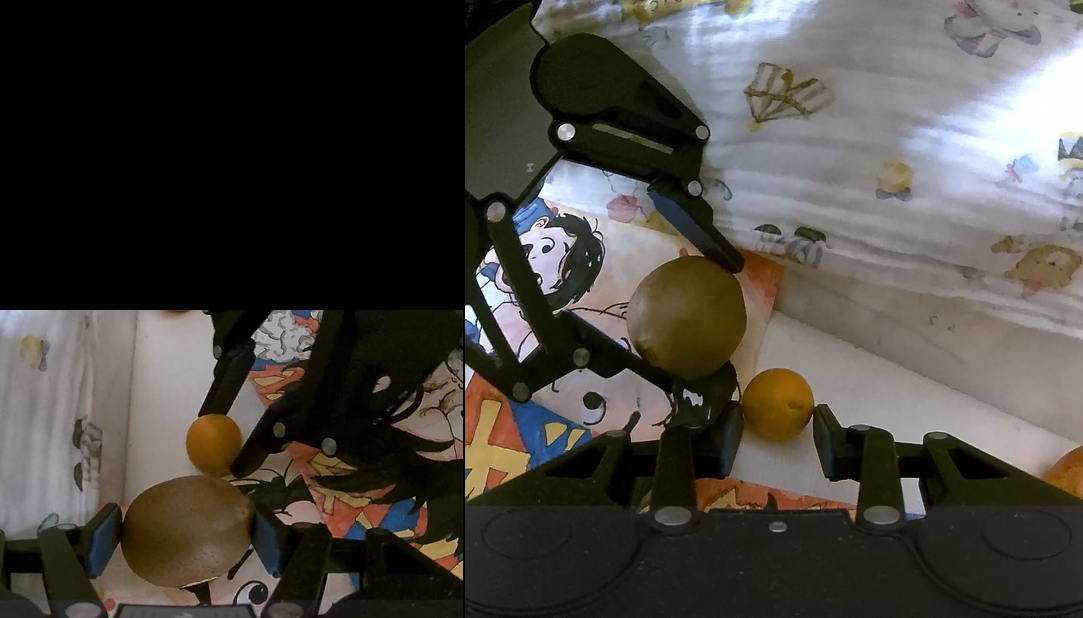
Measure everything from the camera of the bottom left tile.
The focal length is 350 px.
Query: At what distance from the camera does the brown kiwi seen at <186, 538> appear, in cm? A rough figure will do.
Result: 12 cm.
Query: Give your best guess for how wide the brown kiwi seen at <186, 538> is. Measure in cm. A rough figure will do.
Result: Just about 5 cm.
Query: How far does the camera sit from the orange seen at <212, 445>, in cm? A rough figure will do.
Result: The camera is 20 cm from the orange seen at <212, 445>.
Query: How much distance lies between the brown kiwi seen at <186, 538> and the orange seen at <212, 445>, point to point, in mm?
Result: My estimate is 85 mm.
